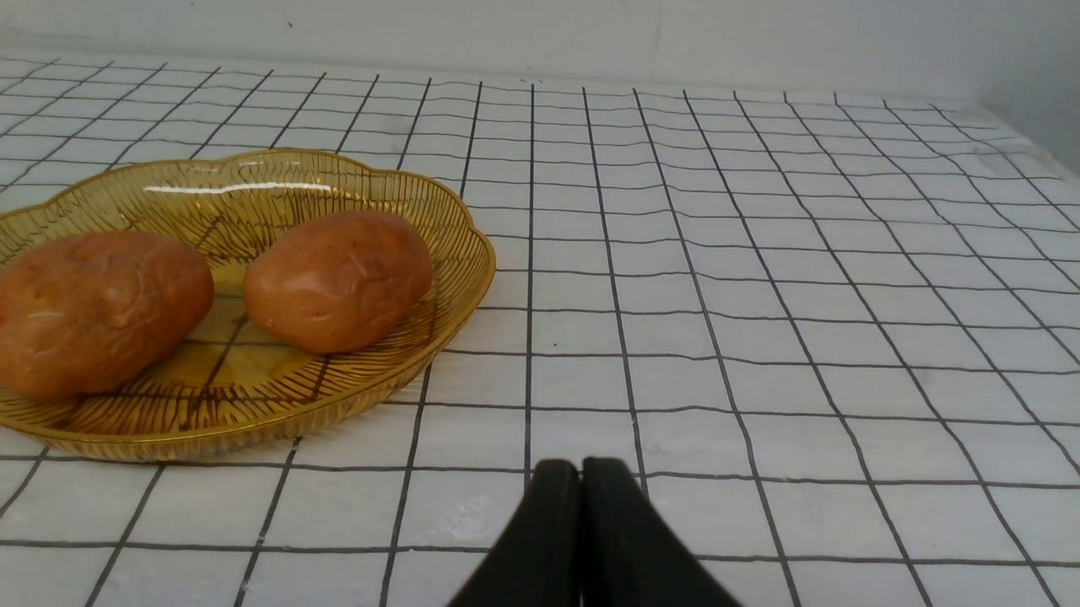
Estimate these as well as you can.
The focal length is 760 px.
### From the viewpoint of someone looking back toward the camera, is the amber plate at 241,393 on their left or right?
right

### The potato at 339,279 would end up on which side, right or left, if the picture were turned through 180°?
right

### If you push the potato toward the centre of the photo, on which side of it are you, left or right?
left

### Which half of the photo would a careless crop have to discard to lose the part of the amber plate at 241,393, right or left?
left

